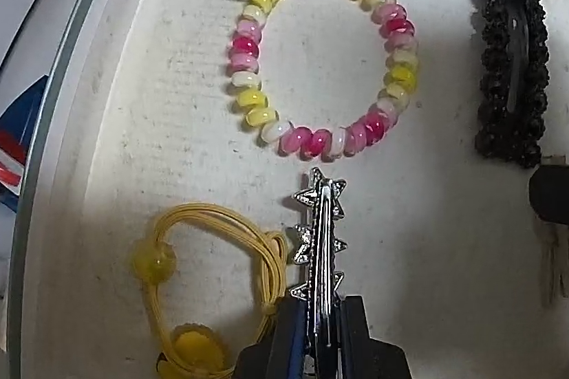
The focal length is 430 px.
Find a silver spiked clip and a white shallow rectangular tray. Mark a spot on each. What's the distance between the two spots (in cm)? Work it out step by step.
Silver spiked clip: pixel (317, 247), depth ≈ 12.7 cm
White shallow rectangular tray: pixel (137, 133), depth ≈ 13.1 cm
Difference across the image ≈ 7.1 cm
Depth difference = 13.1 - 12.7 = 0.4 cm
Distance = √(difference across the image² + depth difference²) = √(7.1² + 0.4²) = 7.1 cm
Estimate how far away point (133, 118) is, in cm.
13.2
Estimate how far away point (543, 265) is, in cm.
13.8
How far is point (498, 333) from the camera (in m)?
0.133
